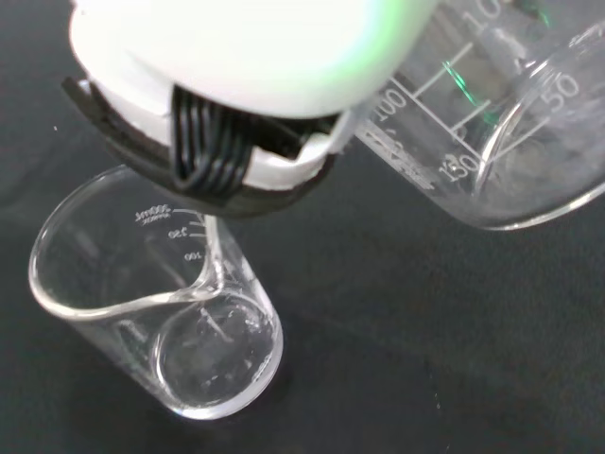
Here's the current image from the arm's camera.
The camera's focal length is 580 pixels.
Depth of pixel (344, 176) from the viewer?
roughly 330 mm

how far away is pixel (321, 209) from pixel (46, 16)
roughly 383 mm

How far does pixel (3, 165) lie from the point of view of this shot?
roughly 414 mm

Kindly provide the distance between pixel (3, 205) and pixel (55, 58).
roughly 166 mm

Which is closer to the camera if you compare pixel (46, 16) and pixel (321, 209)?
pixel (321, 209)

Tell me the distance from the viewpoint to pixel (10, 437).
roughly 276 mm

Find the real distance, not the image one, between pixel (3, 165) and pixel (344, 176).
roughly 251 mm

